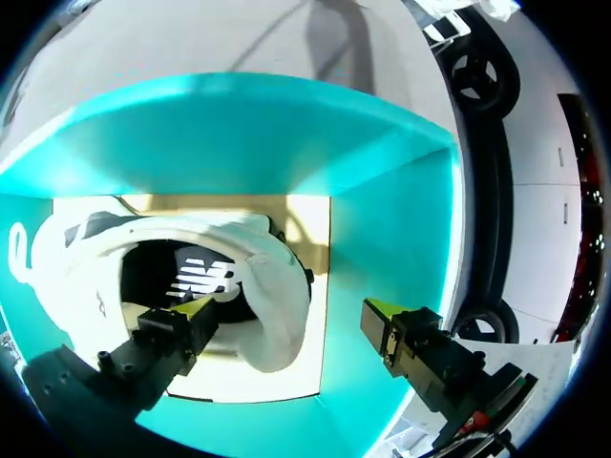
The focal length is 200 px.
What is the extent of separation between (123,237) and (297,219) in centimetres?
14.5

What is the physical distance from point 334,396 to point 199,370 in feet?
0.522

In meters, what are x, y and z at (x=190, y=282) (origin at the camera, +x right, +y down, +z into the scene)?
(-0.075, 0.039, 0.124)

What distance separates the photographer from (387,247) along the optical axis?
11.5 cm

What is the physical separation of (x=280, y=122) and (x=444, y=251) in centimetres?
8.6

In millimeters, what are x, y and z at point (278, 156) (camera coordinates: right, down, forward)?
(-9, -33, 92)

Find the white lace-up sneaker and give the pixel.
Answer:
(272, 268)

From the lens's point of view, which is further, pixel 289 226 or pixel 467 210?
pixel 467 210

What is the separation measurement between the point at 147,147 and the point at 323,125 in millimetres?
73

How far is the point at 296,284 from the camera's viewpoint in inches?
3.46

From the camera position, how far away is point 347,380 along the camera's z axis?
14.8 cm

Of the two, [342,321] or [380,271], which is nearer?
[380,271]

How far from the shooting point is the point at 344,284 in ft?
0.549

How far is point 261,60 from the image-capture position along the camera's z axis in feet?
0.559

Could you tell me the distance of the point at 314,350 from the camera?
0.674 feet

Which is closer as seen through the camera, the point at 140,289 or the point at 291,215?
the point at 140,289

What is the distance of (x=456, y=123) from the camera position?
0.847ft

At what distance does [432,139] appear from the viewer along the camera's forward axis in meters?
0.062
